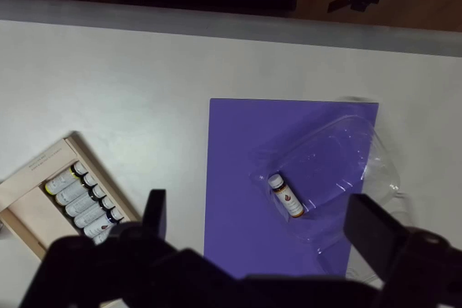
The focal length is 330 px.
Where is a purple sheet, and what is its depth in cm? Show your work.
Position in the image: (236, 141)
Endpoints: (206, 187), (397, 192)
Apparent span = √((397 - 206)² + (192 - 187)²) = 191 px
True span ≈ 31.8 cm
Distance = focal length · true span / apparent span = 330 · 31.8 / 191 = 54.9 cm
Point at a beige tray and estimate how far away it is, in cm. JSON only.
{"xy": [31, 173], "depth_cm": 53.2}
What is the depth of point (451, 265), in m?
0.110
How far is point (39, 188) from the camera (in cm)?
54.2
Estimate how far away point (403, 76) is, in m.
0.505
